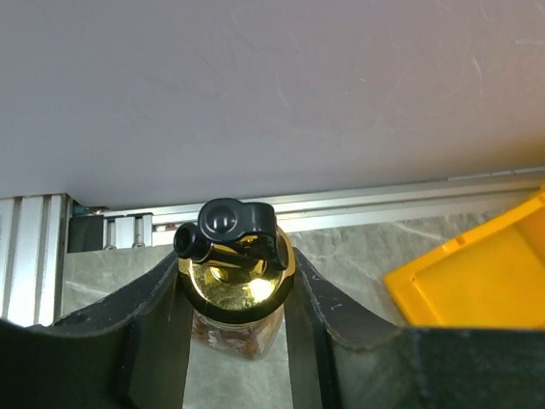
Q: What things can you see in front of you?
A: A jar with a gold and black top, a yellow bin, metal rails, a grey panel and black gripper fingers
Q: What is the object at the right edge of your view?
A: A yellow plastic bin
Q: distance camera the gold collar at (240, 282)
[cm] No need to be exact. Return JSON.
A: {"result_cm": 12}
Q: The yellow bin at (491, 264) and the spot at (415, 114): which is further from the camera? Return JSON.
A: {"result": "yellow bin at (491, 264)"}
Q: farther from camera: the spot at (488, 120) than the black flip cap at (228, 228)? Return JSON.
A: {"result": true}
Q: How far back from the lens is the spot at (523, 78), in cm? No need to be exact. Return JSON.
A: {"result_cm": 28}
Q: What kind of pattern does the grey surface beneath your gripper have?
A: It has a mottled, marble-like pattern with pale veins.
